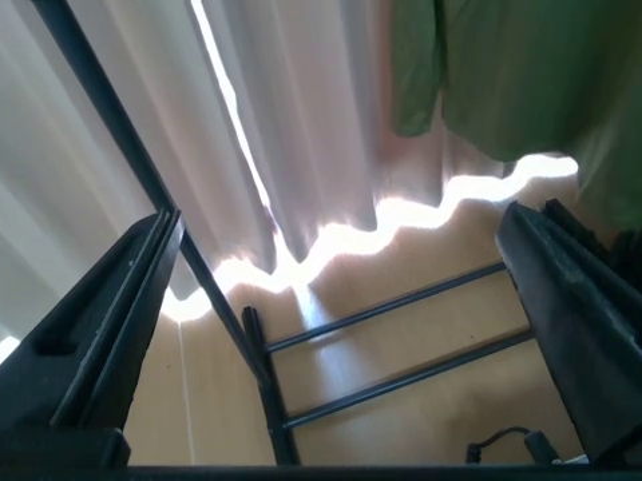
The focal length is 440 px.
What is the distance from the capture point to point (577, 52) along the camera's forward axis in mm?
498

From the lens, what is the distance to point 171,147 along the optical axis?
77.1 centimetres

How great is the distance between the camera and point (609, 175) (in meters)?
0.539

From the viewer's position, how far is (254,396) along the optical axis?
2.813ft

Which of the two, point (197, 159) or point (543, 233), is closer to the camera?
point (543, 233)

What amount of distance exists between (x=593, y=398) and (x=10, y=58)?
730 mm

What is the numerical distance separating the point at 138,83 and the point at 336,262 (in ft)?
1.824

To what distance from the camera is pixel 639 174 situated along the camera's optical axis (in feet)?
1.706

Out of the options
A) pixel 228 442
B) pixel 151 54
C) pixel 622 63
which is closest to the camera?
pixel 622 63

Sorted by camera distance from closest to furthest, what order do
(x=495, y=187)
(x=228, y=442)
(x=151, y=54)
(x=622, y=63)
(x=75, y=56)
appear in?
1. (x=75, y=56)
2. (x=622, y=63)
3. (x=151, y=54)
4. (x=228, y=442)
5. (x=495, y=187)

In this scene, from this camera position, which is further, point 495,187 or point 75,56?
point 495,187

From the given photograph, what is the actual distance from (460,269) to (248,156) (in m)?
0.511

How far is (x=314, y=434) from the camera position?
79.4cm

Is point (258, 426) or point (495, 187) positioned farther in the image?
point (495, 187)

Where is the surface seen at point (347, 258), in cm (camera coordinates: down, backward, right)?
(4.1, -102.3, 6.0)

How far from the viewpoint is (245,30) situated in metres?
0.646

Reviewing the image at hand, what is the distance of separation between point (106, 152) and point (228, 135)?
198 mm

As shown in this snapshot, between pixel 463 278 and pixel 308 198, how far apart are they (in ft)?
1.210

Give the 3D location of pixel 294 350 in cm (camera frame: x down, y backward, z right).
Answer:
(22.7, -90.4, -5.4)

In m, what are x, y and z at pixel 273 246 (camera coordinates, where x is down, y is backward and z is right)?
(0.013, -0.971, -0.105)

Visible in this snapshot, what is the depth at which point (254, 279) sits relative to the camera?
1019 mm

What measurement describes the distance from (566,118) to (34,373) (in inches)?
24.70

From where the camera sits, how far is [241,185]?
2.709ft
